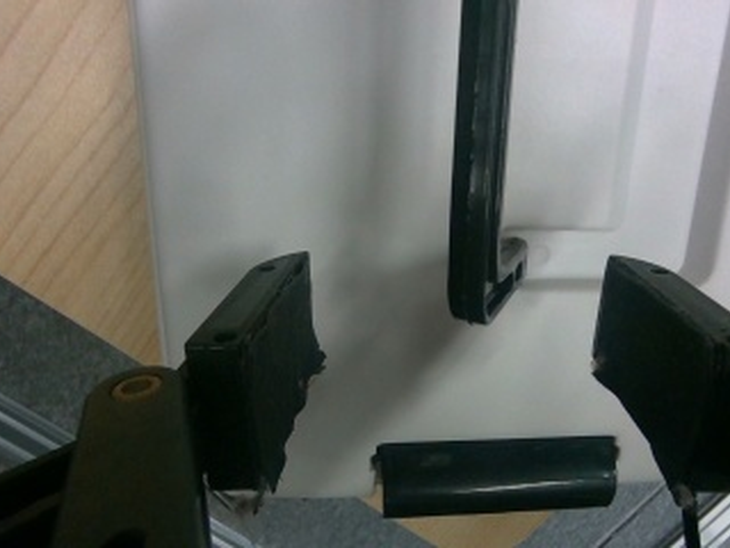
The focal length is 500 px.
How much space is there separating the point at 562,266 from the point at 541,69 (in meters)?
0.051

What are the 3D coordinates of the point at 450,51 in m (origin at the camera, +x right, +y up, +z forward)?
(0.021, 0.054, 0.119)

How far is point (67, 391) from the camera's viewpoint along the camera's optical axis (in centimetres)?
86.9

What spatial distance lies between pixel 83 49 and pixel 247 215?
0.210ft

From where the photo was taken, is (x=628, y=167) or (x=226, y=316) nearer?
(x=226, y=316)

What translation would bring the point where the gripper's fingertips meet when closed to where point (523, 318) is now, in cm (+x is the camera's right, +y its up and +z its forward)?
(2.4, -0.5, 2.3)

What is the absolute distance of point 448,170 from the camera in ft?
0.413

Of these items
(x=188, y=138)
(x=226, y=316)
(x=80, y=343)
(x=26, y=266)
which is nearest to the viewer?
(x=226, y=316)

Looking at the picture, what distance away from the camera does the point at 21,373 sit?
0.856 metres

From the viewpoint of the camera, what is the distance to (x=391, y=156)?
12.5 cm

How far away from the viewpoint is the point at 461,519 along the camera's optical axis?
0.178 metres

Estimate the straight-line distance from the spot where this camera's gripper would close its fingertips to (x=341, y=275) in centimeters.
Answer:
3.4

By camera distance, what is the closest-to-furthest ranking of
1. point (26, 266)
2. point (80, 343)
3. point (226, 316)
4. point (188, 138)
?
point (226, 316) < point (188, 138) < point (26, 266) < point (80, 343)

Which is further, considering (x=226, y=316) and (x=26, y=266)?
(x=26, y=266)

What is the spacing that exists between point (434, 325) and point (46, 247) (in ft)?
0.378

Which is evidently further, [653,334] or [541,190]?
[541,190]

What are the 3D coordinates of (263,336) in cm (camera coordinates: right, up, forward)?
(-1.5, -0.9, 7.7)

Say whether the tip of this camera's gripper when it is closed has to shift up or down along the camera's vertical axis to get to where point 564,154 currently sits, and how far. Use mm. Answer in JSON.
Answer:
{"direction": "up", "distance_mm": 39}

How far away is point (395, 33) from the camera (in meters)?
0.118

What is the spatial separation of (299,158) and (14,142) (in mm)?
82

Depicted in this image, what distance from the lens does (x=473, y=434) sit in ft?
0.470

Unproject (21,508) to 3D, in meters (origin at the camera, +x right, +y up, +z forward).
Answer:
(-0.043, -0.029, 0.066)

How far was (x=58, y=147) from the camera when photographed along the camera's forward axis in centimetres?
14.5

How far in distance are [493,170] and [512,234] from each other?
5.3cm

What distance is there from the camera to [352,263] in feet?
0.432

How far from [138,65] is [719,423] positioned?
0.137 metres

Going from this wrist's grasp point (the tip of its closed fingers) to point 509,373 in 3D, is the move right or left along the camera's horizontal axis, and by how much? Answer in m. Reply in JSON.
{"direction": "right", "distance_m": 0.021}
